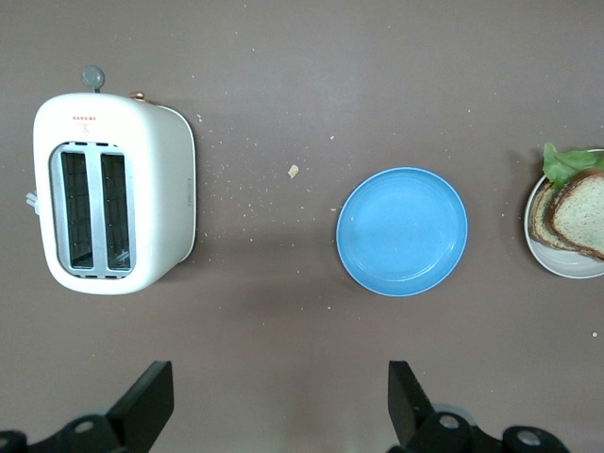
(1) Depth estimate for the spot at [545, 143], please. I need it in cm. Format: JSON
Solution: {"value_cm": 54.5}
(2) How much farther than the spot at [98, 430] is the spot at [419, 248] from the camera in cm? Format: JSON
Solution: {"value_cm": 46.9}
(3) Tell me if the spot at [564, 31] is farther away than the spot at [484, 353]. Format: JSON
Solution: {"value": false}
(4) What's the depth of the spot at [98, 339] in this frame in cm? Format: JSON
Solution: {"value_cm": 59.6}
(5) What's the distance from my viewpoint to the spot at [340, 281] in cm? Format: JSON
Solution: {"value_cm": 58.4}
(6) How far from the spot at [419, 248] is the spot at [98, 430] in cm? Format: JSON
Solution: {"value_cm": 52.5}
